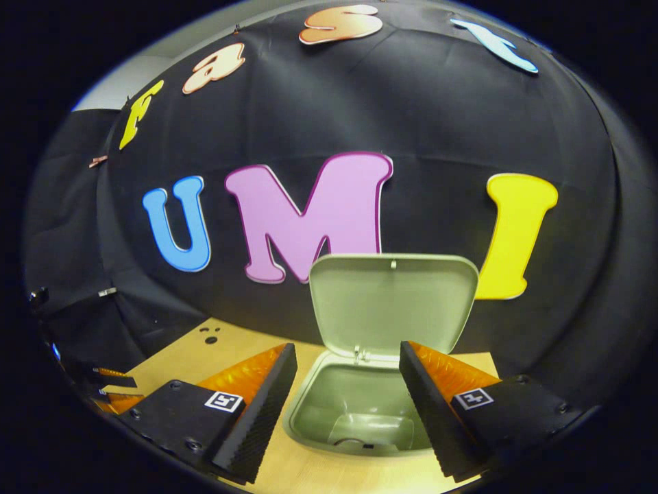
How far back from the lens is the lid seen at (393, 298)? Reply in plain English.
It's 22.6 cm away.
Depth estimate for the point at (314, 401), please. Reply in plain English.
Roughly 24.1 cm.
I need to know: is the point at (293, 164) over 17 cm from the camera? Reply YES or NO.
YES
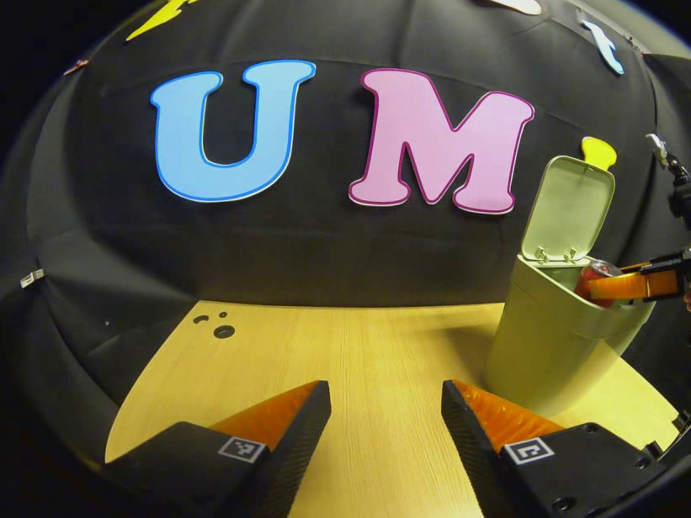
How far back from the lens is the wooden desktop seen at (350, 376)? Reply in plain English.
It's 43.7 cm away.
Depth estimate for the point at (405, 103), please. Reply in plain English.
Roughly 38.1 cm.
I need to know: is the point at (178, 215) over 91 cm from the camera? Reply YES or NO.
NO
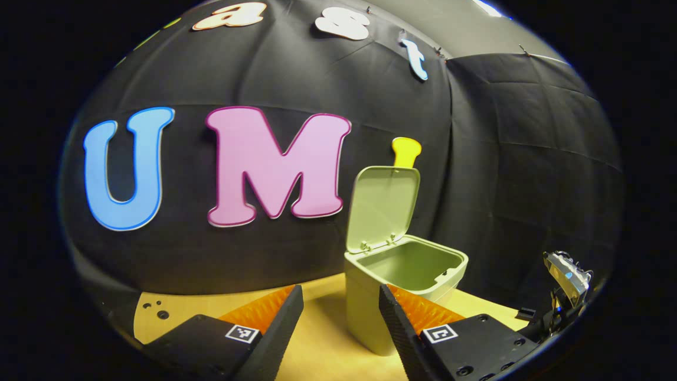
How far back from the lens is the bin seen at (373, 303)? Reply in plain English.
It's 25.4 cm away.
Depth estimate for the point at (340, 274), please. Reply in plain English.
Roughly 61.4 cm.
I need to know: is the point at (284, 133) over 30 cm from the camera? Reply YES or NO.
YES
